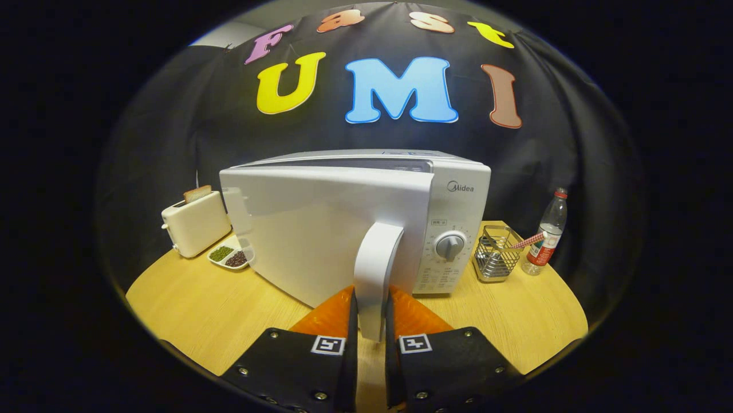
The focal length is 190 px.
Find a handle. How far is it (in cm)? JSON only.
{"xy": [375, 269], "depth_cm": 10.5}
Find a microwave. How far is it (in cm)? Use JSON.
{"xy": [452, 229], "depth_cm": 20.7}
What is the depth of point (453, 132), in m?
0.480
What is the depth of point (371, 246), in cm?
11.0
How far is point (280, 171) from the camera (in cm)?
14.8
